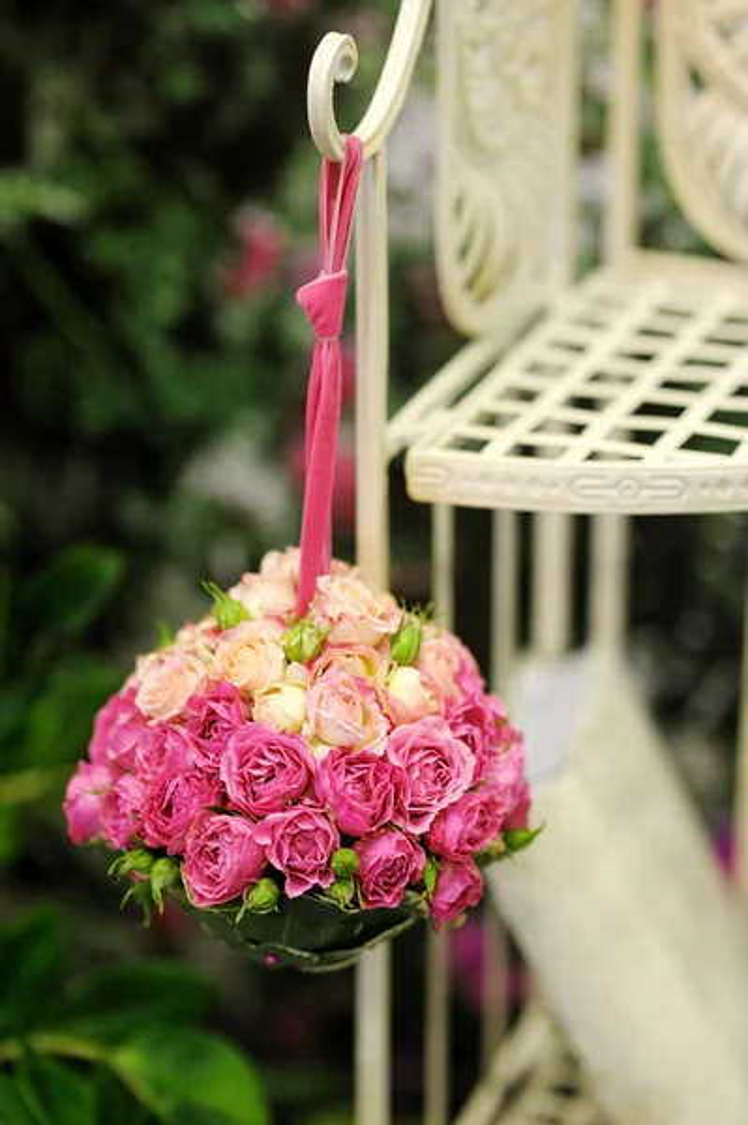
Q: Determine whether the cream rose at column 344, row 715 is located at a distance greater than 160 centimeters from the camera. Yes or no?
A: no
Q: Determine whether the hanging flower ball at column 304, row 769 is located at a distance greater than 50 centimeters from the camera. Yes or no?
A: yes
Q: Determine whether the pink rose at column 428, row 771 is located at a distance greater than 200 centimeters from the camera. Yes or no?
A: no
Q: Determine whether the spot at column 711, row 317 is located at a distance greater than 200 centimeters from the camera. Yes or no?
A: no
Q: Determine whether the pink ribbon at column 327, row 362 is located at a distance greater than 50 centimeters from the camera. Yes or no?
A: yes
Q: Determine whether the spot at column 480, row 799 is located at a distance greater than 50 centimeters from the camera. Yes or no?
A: yes
